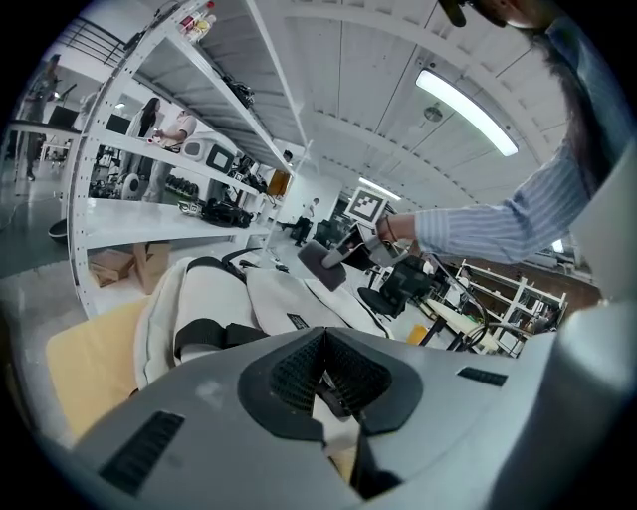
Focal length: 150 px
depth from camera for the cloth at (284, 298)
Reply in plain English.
The estimated depth of the cloth at (284, 298) from the camera is 26.3 centimeters.
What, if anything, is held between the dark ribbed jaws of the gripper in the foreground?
Nothing clearly visible
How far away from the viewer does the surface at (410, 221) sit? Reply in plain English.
The distance between the lens and the surface at (410, 221) is 26.2 centimeters.
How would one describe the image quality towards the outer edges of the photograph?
Fisheye distortion with dark corners
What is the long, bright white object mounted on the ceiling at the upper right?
A ceiling light fixture
